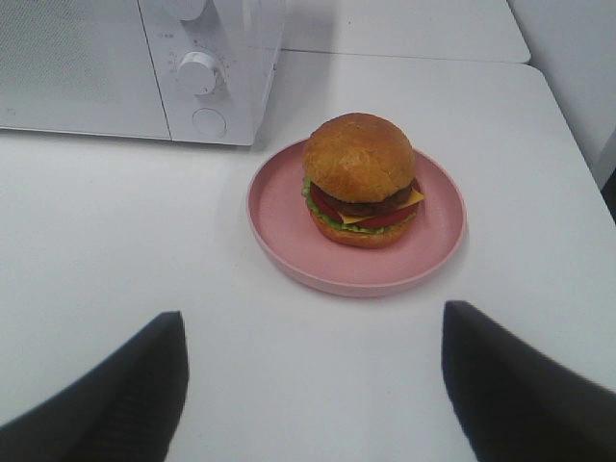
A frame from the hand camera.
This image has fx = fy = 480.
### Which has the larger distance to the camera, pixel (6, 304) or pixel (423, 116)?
It's pixel (423, 116).

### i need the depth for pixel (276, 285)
Somewhere near 42.4 centimeters.

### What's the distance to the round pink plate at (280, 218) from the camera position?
Depth: 47.3 centimeters.

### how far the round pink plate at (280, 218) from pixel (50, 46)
The distance is about 27.3 centimeters.

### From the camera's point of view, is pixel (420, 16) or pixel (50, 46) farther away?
Pixel (420, 16) is the farther one.

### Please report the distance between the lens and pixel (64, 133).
Its depth is about 56.3 centimeters.

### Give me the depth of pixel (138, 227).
Roughly 46.8 centimeters.

